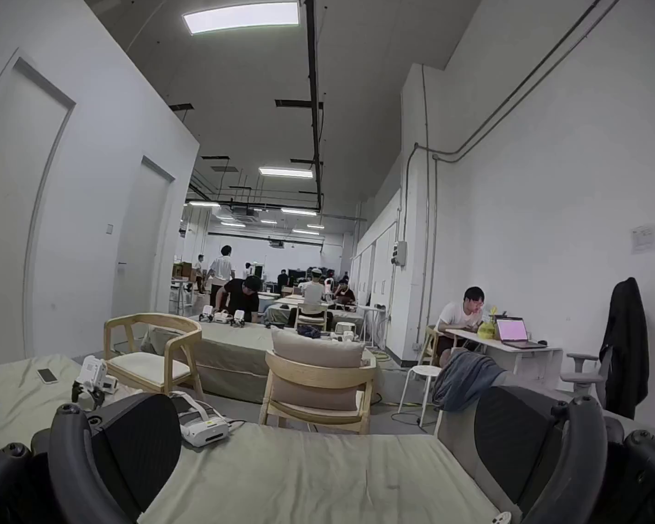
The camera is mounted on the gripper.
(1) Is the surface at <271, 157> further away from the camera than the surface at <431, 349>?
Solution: yes
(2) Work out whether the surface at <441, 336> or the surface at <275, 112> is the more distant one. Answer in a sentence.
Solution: Of the two, the surface at <441, 336> and the surface at <275, 112>, the farther is the surface at <275, 112>.
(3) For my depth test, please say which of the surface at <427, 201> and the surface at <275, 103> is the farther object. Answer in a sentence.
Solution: Between the surface at <275, 103> and the surface at <427, 201>, the one that lies farther from the camera is the surface at <275, 103>.
